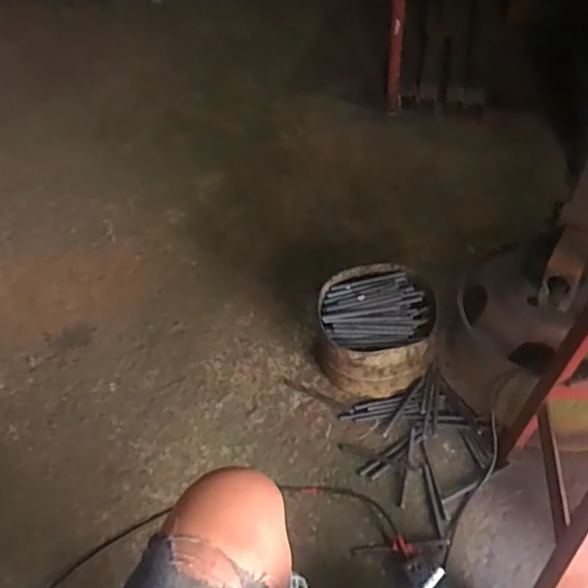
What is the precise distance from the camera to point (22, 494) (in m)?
1.347

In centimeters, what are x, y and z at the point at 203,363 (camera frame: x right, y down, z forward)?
(-22.1, 17.8, 151.7)

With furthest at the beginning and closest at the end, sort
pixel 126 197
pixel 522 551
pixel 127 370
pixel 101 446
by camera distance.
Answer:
1. pixel 126 197
2. pixel 127 370
3. pixel 101 446
4. pixel 522 551

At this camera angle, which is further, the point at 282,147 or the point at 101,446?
the point at 282,147

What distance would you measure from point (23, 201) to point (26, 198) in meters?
0.013

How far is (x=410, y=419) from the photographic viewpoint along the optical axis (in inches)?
51.55

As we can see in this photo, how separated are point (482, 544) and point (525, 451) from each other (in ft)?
0.762

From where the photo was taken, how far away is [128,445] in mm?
1387

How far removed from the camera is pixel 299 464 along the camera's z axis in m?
1.284

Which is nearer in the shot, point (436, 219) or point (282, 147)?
point (436, 219)

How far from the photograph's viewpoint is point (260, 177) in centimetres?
206.2

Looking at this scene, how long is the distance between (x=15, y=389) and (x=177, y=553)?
108.4 cm

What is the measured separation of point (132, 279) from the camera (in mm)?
1810

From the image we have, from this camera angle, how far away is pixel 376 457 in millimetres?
1256

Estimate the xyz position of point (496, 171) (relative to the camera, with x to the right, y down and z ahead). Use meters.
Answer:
(0.714, -0.429, 2.005)

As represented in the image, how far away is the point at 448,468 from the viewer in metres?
1.248

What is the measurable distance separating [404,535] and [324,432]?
0.960 feet

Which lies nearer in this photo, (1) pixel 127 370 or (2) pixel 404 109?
(1) pixel 127 370

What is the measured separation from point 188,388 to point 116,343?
0.273 m

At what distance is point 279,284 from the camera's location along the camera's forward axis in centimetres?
172.3

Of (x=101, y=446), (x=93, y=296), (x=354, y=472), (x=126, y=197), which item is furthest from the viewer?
(x=126, y=197)

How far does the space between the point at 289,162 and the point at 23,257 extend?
887 mm

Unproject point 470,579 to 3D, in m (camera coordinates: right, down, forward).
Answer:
(0.339, 0.548, 1.059)
